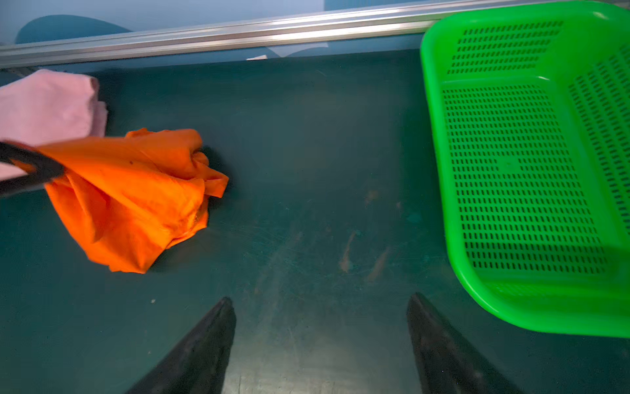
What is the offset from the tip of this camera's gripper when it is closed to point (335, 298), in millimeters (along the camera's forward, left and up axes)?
(213, -31, -95)

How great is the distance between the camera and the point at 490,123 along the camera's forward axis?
35.1 centimetres

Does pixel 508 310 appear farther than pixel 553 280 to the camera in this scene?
No

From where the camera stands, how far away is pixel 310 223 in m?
0.348

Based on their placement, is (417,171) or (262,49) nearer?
(417,171)

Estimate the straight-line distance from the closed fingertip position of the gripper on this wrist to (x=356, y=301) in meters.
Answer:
0.237

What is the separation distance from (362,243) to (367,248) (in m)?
0.010

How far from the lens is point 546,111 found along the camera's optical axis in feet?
1.130

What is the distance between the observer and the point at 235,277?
1.106 feet

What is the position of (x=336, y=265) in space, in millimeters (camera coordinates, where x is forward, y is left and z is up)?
(322, -32, -107)

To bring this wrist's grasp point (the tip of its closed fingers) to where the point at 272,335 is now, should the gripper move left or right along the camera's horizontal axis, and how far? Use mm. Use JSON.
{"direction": "left", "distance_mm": 57}

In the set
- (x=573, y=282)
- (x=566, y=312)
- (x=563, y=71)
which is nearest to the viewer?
(x=566, y=312)

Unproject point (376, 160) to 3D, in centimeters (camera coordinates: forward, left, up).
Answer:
(36.7, -10.3, 4.2)

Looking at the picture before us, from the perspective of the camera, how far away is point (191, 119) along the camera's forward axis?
17.93 inches

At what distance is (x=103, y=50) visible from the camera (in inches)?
17.77

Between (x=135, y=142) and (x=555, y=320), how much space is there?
1.604ft

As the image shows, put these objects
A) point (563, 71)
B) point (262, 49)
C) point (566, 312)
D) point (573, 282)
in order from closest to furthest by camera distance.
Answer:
point (566, 312) < point (573, 282) < point (563, 71) < point (262, 49)

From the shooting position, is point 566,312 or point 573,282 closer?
point 566,312

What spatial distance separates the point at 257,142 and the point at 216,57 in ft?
0.768

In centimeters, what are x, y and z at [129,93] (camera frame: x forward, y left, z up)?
(50.7, 42.8, 20.3)

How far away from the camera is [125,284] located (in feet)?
1.176

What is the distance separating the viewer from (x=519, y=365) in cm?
25.7

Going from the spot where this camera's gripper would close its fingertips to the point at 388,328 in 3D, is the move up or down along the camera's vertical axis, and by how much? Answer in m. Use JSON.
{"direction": "down", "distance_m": 0.122}

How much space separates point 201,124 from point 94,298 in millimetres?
329

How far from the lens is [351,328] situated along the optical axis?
0.293 meters

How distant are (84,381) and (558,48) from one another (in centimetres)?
83.0

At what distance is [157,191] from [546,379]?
1.692 ft
